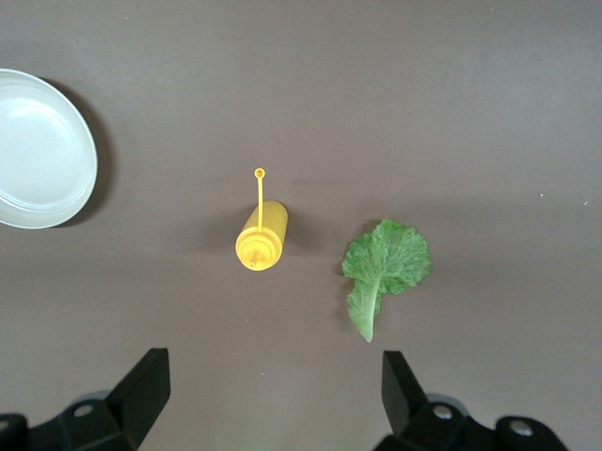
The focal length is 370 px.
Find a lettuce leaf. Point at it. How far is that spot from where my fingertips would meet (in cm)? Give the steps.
Where the fingertips would meet: at (279, 359), depth ≈ 16.4 cm
Lettuce leaf: at (388, 260), depth ≈ 50.4 cm
Ahead = object depth - fingertip depth = 50.4 - 16.4 = 34.0 cm
Right of the fingertips ≈ 12.8 cm
Down from the fingertips ≈ -1.3 cm
Distance = √(ahead² + right² + down²) = √(34.0² + 12.8² + (-1.3)²) = 36.4 cm
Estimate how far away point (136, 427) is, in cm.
12.1
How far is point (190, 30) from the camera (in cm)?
44.2
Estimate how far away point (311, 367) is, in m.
0.574
